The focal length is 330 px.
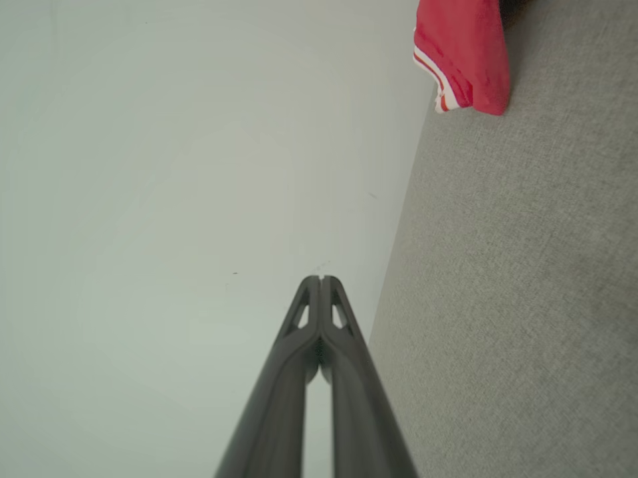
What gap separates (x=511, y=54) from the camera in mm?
222

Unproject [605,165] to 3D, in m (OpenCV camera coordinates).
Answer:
(0.127, -0.033, 0.143)

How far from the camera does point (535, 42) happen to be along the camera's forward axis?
19.8 cm

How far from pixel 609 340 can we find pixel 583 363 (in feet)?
0.06

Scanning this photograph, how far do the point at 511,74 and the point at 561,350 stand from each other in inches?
6.93

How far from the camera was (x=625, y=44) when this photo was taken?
0.461 feet

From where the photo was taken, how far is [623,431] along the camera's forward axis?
0.388 ft

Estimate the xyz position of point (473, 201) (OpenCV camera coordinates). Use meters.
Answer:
(0.118, -0.029, 0.252)

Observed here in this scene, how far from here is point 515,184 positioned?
0.20 metres

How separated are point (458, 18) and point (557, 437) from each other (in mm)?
238

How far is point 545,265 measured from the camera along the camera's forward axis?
170 millimetres

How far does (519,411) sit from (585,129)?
15.4 centimetres

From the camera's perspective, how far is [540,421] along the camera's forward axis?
161 mm

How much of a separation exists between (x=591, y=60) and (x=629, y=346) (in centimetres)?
13.4

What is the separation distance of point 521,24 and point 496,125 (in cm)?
6.3

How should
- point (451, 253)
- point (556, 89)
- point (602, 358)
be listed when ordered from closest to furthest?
point (602, 358), point (556, 89), point (451, 253)

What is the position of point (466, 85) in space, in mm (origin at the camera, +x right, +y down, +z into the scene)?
(98, -103, 225)

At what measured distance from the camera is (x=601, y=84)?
0.492 feet

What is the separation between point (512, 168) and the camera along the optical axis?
20.6 centimetres

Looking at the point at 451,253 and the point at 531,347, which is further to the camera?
the point at 451,253

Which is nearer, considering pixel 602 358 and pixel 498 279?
pixel 602 358

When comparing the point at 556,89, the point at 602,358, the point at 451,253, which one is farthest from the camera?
the point at 451,253

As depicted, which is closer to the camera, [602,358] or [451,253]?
[602,358]
